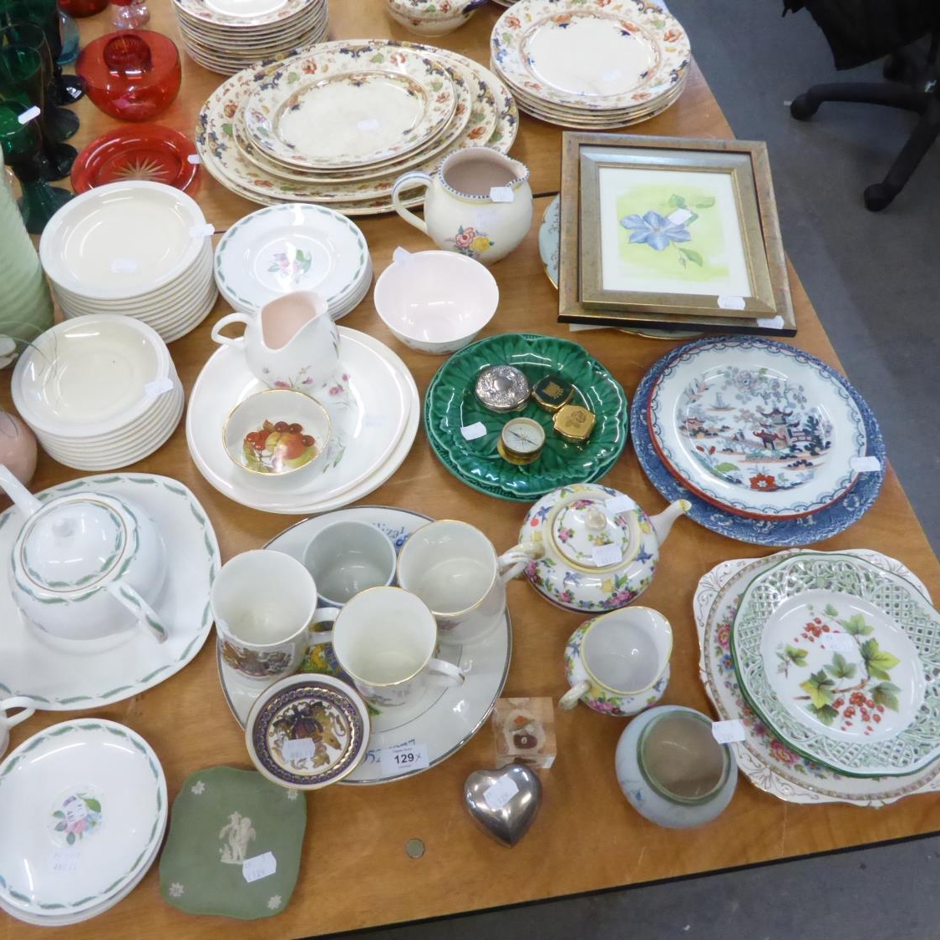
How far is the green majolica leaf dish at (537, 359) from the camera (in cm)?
108.1
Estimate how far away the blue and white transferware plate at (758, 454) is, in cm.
99.6
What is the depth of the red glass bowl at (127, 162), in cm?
137.5
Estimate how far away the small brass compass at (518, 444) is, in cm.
105.1
